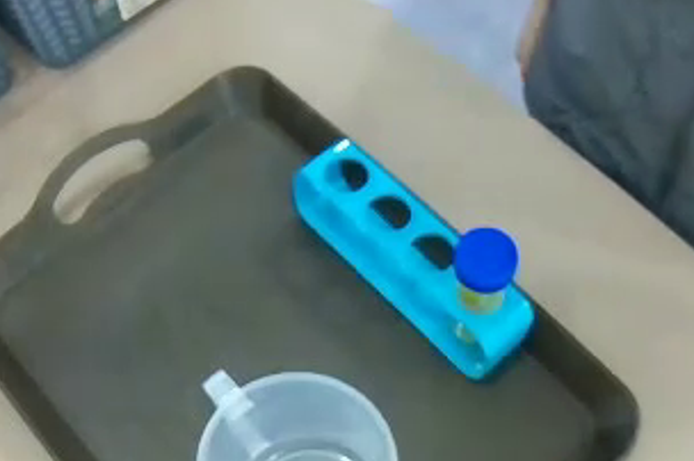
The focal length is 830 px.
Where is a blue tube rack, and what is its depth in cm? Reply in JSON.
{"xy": [377, 224], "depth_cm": 49.6}
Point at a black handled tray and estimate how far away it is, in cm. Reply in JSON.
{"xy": [190, 275], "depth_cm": 55.6}
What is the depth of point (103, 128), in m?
0.613
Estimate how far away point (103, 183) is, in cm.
58.9
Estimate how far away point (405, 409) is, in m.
0.511
